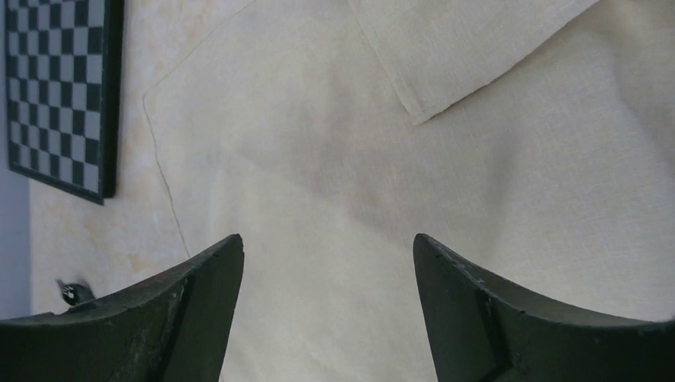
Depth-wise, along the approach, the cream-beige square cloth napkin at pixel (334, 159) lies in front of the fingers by 0.14 meters.
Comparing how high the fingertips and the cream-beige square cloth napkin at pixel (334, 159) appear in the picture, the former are lower.
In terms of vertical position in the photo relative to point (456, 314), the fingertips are further up.
